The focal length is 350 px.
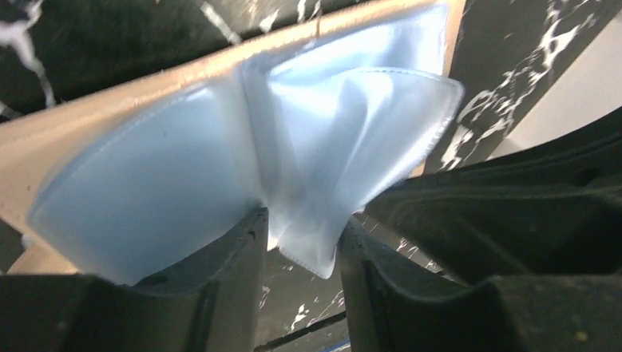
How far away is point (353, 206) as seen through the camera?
0.475 feet

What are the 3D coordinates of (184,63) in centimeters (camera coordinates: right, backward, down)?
(-3.5, -9.4, -3.1)

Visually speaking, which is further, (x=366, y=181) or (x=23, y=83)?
(x=366, y=181)

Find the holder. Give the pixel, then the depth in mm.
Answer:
(54, 136), 87 mm

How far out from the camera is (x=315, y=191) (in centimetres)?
13.8

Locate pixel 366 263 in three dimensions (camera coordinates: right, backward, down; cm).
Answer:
(1.4, -8.7, 2.2)

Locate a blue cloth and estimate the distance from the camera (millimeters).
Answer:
(334, 124), 123 millimeters

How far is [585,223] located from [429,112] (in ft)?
0.204

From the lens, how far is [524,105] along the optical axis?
0.674ft

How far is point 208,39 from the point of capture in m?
0.093

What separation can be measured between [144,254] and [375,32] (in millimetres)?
109

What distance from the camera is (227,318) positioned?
77mm

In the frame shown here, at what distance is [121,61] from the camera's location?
0.086 metres

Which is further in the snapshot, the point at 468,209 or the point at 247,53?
the point at 468,209

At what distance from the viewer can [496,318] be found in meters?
0.033

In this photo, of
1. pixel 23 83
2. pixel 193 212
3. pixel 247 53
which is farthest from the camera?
pixel 193 212

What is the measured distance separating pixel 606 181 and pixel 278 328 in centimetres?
22.6

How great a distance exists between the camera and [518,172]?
0.399ft

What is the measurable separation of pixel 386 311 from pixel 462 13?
119 mm
